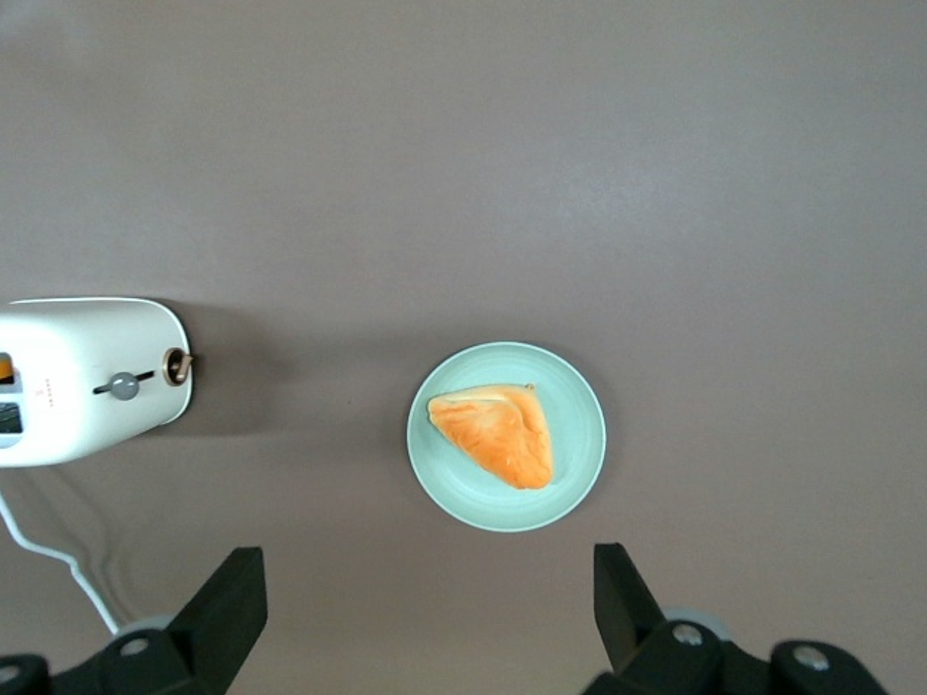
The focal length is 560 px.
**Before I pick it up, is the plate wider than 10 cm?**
Yes

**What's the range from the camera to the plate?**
58.6 cm.

